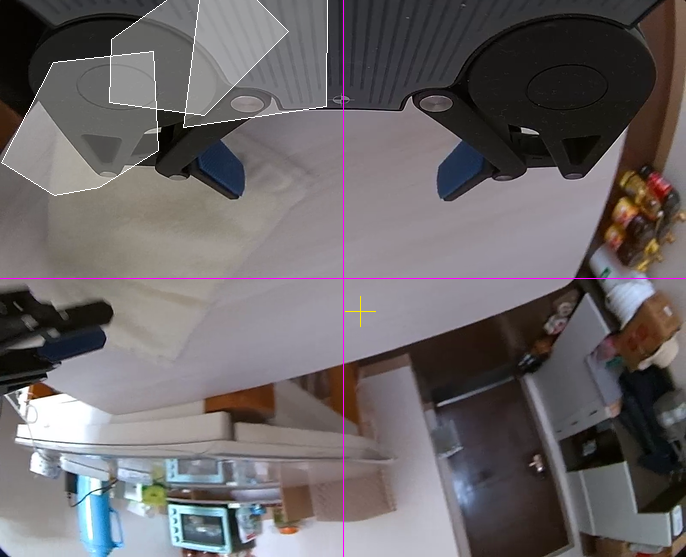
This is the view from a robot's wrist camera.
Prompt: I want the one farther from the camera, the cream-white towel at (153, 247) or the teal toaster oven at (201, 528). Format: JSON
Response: {"result": "teal toaster oven"}

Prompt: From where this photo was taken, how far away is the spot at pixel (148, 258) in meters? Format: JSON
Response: {"result_m": 0.20}

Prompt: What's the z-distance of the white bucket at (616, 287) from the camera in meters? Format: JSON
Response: {"result_m": 1.31}

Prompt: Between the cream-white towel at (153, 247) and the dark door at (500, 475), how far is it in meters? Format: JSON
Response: {"result_m": 3.47}

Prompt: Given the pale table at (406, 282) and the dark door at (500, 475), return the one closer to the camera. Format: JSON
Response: {"result": "pale table"}

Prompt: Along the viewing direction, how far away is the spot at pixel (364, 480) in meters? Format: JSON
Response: {"result_m": 1.38}

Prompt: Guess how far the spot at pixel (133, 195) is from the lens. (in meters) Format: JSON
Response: {"result_m": 0.16}

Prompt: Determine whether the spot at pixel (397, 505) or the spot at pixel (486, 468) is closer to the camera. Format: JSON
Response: {"result": "spot at pixel (397, 505)"}

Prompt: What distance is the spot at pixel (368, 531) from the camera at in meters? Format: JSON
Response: {"result_m": 1.33}

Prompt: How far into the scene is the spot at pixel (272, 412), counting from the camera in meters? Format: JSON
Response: {"result_m": 0.45}

